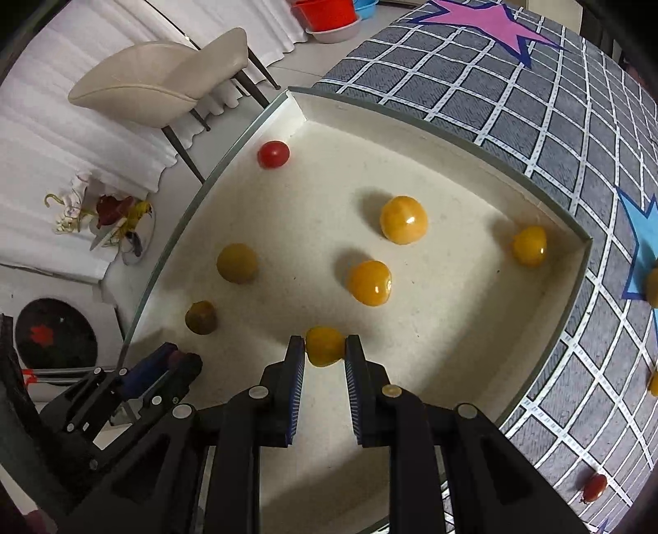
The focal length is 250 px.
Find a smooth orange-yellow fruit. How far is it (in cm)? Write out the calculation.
Pixel: (403, 217)
Edges: (391, 199), (414, 241)
Size in the image = sqrt((414 - 391)**2 + (241 - 199)**2) = 48 px
Physical size ~ 2.3 cm
Depth = focal length * physical size / size in the image = 250 * 2.3 / 48 = 12.0 cm
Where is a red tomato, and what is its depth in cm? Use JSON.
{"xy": [275, 153], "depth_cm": 15.2}
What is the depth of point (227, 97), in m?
1.01
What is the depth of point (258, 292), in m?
0.15
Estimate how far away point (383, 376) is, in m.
0.09
